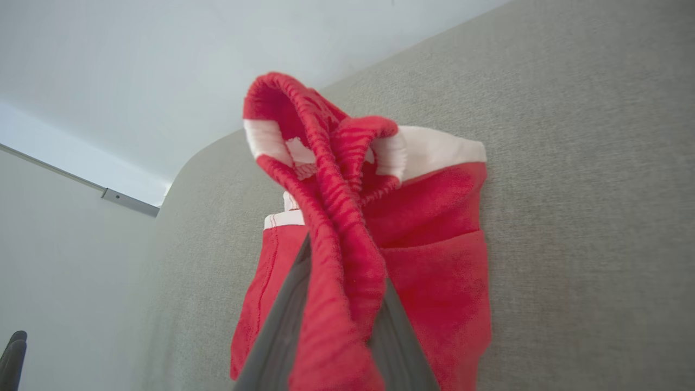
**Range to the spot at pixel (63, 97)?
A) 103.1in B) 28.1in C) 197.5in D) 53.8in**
B)

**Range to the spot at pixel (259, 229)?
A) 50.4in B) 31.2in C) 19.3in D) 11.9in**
D)

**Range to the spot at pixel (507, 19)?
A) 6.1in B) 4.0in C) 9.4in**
C)

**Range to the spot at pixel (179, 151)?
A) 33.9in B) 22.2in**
A)

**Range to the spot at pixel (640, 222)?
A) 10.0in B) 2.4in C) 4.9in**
C)

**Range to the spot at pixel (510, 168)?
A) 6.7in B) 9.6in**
A)

